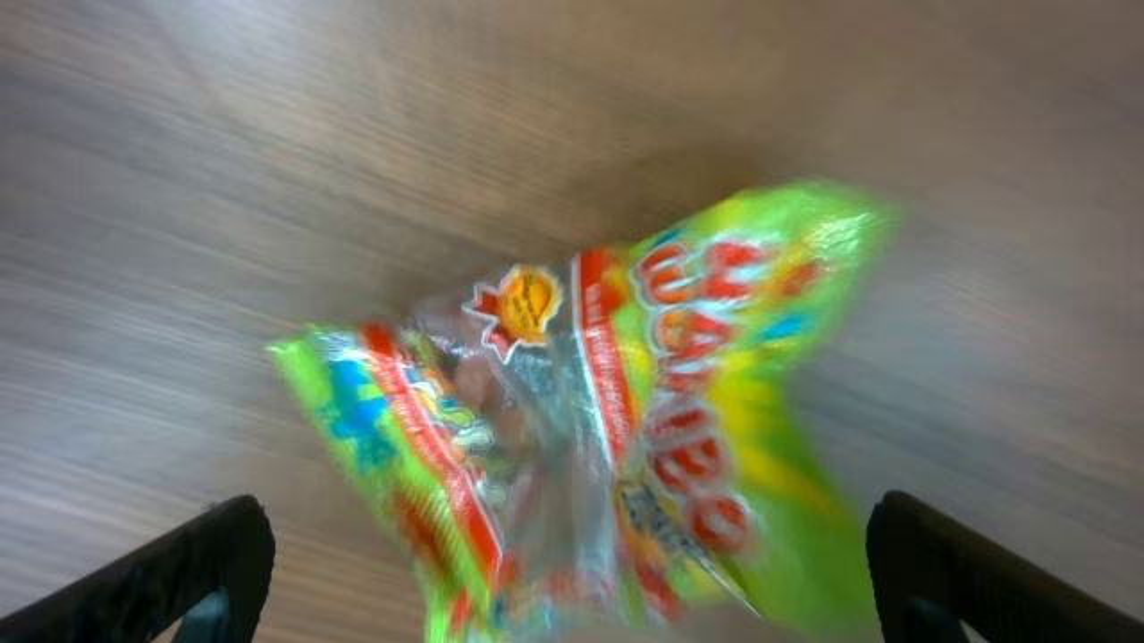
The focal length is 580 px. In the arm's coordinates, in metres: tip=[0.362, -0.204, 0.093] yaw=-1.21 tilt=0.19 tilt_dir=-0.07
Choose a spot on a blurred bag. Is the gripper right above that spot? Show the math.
Blurred bag: at (608, 411)
Where the gripper would land: (551, 373)
Gap right in the picture ≈ 0.016 m
Gap up in the picture ≈ -0.010 m
Picture right, in the arm's axes = (cos(yaw), sin(yaw)) = (cos(-1.21), sin(-1.21)) = (0.353, -0.936)
Picture up, in the arm's axes = (-sin(yaw), cos(yaw)) = (0.936, 0.353)
Move = gap right × picture right + gap up × picture up = 0.016 × (0.353, -0.936) + (-0.010) × (0.936, 0.353) = (-0.004, -0.019) m
Target = tip + move = (0.362, -0.204) + (-0.004, -0.019) = (0.358, -0.223) m
Distance to move = √((-0.004)² + (-0.019)²) = 0.019 m
Lined up (within 0.02 m)? 0.019 < 0.02, so yes
